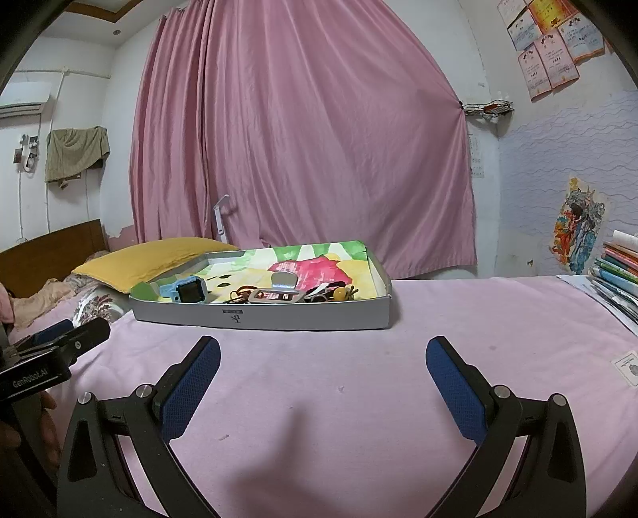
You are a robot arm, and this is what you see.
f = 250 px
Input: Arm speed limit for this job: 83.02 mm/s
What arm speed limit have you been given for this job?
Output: My arm speed limit is 83.02 mm/s.
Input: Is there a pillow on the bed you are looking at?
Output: Yes, there is.
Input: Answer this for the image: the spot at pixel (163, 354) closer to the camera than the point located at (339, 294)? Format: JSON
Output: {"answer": true}
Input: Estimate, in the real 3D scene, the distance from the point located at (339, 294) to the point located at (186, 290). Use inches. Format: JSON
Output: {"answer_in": 7.9}
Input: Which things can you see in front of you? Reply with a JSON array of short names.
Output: ["pink curtain", "yellow pillow", "shallow grey box with small items", "pink bed sheet", "wooden headboard", "air conditioner", "green cloth", "stack of books and papers", "papers on the wall", "colourful wall picture", "gripper jaws"]
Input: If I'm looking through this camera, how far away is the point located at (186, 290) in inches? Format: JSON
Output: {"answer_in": 11.4}
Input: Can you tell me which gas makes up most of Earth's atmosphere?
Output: Nitrogen makes up most of Earth's atmosphere.
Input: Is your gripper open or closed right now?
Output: It is open.
